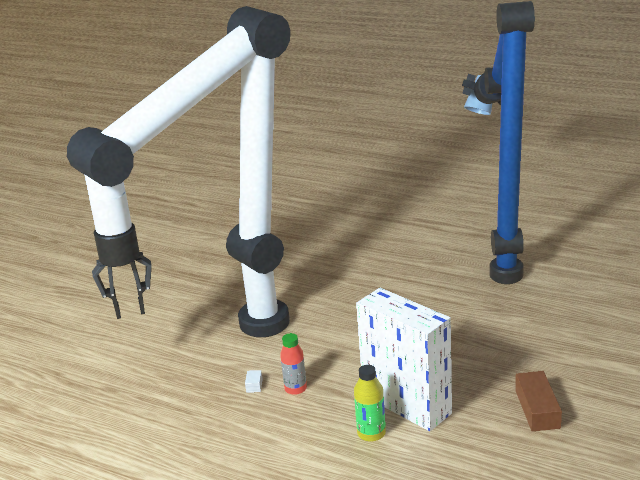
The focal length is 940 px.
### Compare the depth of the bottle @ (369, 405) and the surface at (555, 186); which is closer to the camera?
Looking at the bottle @ (369, 405) and the surface at (555, 186), the camera sits closer to the bottle @ (369, 405).

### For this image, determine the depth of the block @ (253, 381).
The depth at the block @ (253, 381) is 184 cm.

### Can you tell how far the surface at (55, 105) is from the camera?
In camera coordinates, the surface at (55, 105) has a depth of 341 cm.

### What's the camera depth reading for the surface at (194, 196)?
By my estimate, the surface at (194, 196) is 265 cm from the camera.

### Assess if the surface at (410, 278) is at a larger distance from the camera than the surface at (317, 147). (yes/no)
no

